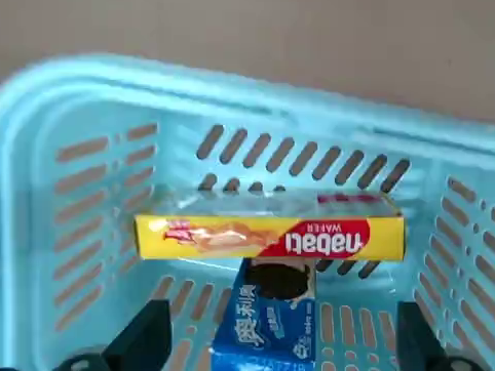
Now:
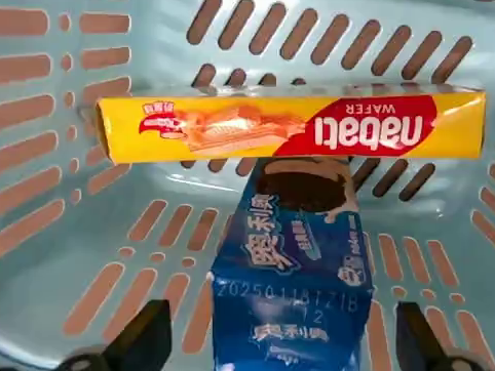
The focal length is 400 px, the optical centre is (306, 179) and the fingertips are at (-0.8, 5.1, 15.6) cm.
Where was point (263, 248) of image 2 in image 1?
[246, 329]
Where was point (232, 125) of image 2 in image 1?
[228, 237]
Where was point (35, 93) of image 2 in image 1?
[93, 215]
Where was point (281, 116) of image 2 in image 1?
[262, 231]
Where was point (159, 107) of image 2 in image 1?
[178, 222]
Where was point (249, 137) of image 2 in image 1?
[239, 245]
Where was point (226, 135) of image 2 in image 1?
[224, 244]
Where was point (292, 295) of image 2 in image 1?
[262, 364]
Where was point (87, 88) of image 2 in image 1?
[125, 202]
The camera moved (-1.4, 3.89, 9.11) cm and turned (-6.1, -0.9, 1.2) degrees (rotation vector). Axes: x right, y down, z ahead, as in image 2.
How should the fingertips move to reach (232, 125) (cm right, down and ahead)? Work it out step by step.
In image 1: (228, 237)
Lens distortion: small
Corrected for the turn = (228, 237) rotated by (6.1, 0.9, -1.2) degrees = (236, 195)
Disparity in y = 195 − 125 = 70 px
Pixels from centre = 195 − 179 = 16 px
Depth = (focal length × move down − pixels from centre × move ahead) / disparity = (400 × 3.89 − 16 × 9.11) / 70 = (1556 − 145.76) / 70 = 1410.24 / 70 = 20.1 cm
Right of the camera = (x − centre x) × depth / focal length = (232 − 306) × 20.1 / 400 = -3.7 cm
Down from the camera = (y − centre y) × depth / focal length = (125 − 179) × 20.1 / 400 = -2.7 cm
From the fingertips = (right, down, depth) − fingertips = (-3.7, -2.7, 20.1) − (-0.8, 5.1, 15.6) = (-2.9, -7.8, 4.5) cm
Between the fingers? no
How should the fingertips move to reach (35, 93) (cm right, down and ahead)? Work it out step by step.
In image 1: (93, 215)
Lens distortion: small
Corrected for the turn = (93, 215) rotated by (6.1, 0.9, -1.2) degrees = (102, 177)
Disparity in y = 177 − 93 = 84 px
Pixels from centre = 177 − 179 = -2 px
Depth = (focal length × move down − pixels from centre × move ahead) / disparity = (400 × 3.89 − (-2) × 9.11) / 84 = (1556 − (-18.22)) / 84 = 1574.22 / 84 = 18.7 cm
Right of the camera ≈ -12.8 cm
Down from the camera ≈ -4.1 cm
From the fingertips = (right, down, depth) − fingertips = (-12.8, -4.1, 18.7) − (-0.8, 5.1, 15.6) = (-12.0, -9.2, 3.1) cm
Between the fingers? no
